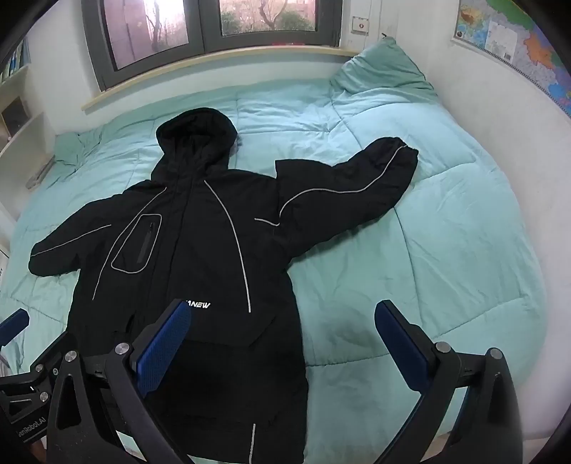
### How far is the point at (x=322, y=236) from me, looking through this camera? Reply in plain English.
Estimated at 38.2 centimetres.

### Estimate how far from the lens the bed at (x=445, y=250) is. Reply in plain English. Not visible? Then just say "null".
Depth: 36.1 centimetres.

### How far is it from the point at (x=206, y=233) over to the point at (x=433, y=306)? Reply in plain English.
roughly 50.3 centimetres

